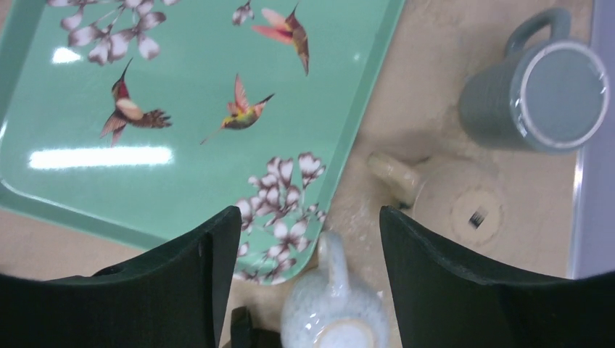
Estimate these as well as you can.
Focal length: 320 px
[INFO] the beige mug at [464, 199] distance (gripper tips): 0.165 metres
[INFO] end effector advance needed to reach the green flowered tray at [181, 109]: 0.153 metres
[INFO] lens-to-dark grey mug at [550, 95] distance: 0.270 metres
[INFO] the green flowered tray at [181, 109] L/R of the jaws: left
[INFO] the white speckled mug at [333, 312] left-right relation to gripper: right
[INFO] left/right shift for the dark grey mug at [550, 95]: right 0.208 metres
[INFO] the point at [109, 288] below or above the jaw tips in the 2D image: below
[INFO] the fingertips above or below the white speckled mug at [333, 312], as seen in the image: above
